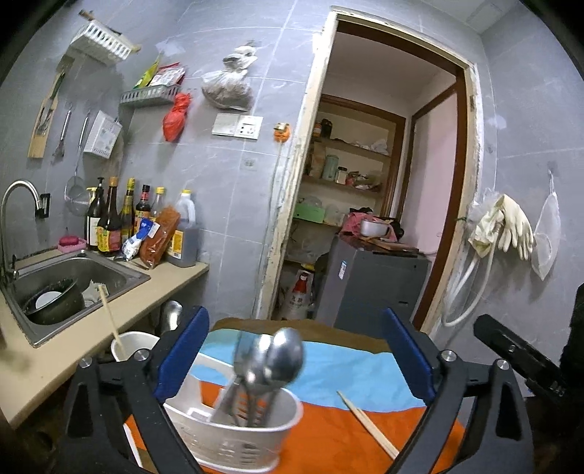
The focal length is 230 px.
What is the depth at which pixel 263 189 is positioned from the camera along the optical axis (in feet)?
2.379

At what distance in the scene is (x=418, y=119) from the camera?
1.505 meters

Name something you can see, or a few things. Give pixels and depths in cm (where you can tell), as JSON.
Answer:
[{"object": "white cup", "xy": [135, 345]}, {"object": "white slotted utensil holder", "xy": [234, 434]}, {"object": "wooden chopstick", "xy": [367, 425], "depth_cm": 24.3}, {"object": "open doorway", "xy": [372, 204], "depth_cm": 201.6}, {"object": "steel sink", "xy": [74, 274]}]

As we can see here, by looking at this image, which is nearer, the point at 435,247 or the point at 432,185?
the point at 435,247

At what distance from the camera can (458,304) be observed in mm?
742

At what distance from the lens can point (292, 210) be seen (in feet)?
2.548

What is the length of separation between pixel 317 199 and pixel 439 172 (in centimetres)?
112.5

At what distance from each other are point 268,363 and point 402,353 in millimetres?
130

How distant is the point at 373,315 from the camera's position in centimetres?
117.6

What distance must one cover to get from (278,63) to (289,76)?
0.078m

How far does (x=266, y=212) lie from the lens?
739 millimetres

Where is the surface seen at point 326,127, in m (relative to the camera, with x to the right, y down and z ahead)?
(0.306, -1.104, 1.857)

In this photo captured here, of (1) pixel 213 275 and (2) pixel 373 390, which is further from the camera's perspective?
(1) pixel 213 275

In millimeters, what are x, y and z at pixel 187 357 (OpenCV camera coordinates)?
(-47, 50, 82)

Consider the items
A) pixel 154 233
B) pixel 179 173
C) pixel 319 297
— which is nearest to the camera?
pixel 154 233

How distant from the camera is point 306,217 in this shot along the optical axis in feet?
6.242

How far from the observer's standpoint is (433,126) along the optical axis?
49.23 inches

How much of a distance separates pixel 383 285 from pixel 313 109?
36.89 inches
